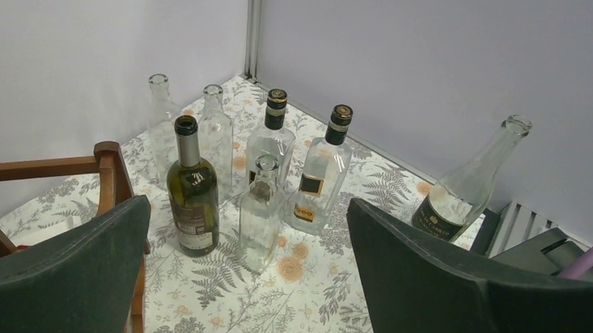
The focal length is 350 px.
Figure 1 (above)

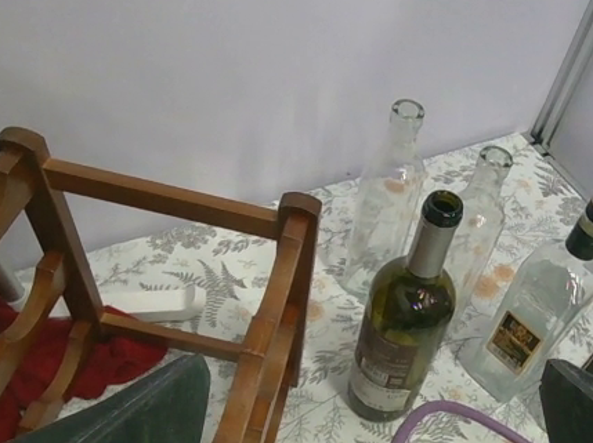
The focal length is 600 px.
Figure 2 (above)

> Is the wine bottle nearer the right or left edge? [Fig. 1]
left
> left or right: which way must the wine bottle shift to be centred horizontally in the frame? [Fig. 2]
left
